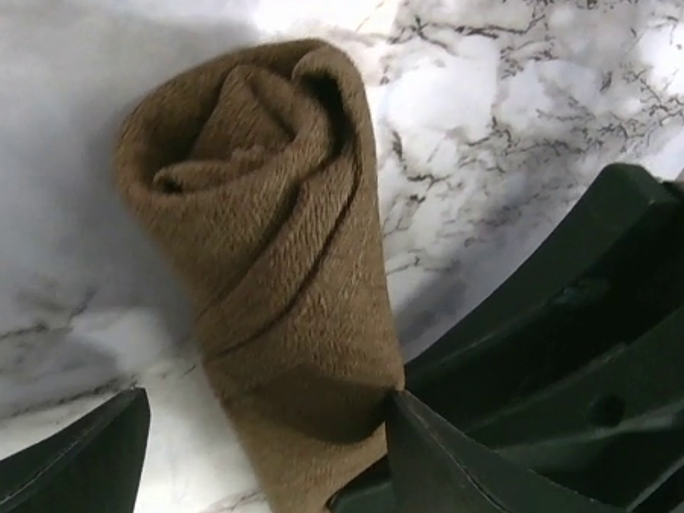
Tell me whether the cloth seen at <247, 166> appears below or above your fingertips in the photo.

above

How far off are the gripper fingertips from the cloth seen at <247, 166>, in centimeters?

6.0

